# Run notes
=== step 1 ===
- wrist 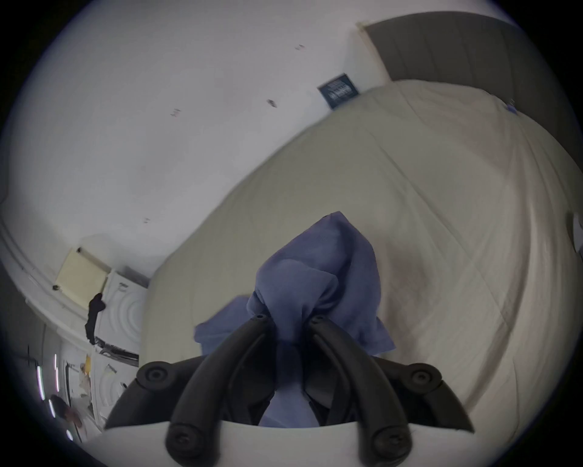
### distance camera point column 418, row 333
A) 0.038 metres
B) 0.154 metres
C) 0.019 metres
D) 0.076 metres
B

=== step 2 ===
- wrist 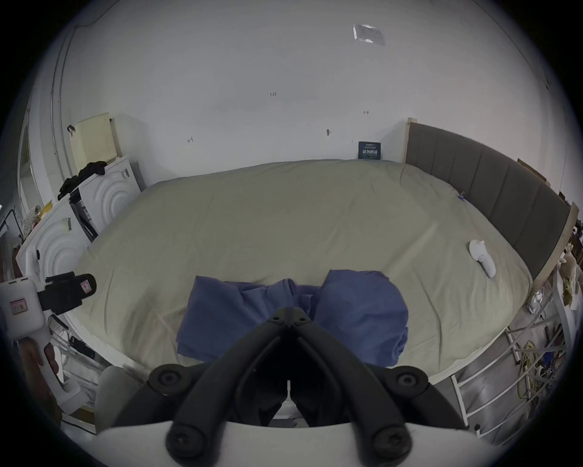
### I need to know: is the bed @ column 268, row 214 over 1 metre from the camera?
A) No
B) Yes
A

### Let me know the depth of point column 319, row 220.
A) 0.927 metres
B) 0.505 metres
B

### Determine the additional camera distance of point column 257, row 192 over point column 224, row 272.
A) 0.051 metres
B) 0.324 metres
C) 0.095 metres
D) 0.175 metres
B

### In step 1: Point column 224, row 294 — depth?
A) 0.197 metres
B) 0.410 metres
B

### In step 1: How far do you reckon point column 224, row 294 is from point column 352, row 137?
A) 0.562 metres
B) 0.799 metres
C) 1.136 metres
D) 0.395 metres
A

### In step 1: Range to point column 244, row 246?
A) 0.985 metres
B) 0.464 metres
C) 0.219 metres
B

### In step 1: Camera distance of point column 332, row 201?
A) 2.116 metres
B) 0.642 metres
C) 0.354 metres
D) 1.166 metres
C

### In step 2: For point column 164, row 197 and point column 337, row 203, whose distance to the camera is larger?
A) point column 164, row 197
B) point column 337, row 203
A

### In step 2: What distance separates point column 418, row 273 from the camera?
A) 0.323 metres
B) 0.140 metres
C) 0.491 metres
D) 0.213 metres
A

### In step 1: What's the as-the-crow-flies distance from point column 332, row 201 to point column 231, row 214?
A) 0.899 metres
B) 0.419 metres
B

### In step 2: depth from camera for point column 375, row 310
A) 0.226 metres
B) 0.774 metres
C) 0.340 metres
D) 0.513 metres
A

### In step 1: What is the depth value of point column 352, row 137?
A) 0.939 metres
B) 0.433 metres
B

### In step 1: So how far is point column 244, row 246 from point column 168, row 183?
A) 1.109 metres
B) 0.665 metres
B

